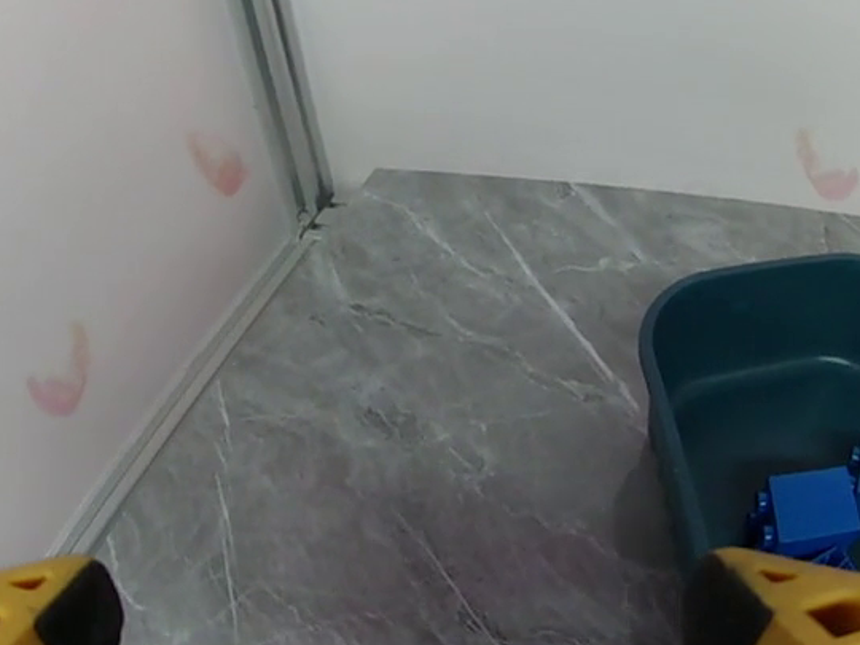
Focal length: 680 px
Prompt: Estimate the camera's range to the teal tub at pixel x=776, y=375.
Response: About 0.302 meters

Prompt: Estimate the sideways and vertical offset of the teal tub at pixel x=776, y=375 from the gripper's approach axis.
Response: Right by 0.190 meters, down by 0.103 meters

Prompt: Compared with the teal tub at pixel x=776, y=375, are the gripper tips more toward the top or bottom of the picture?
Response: Bottom

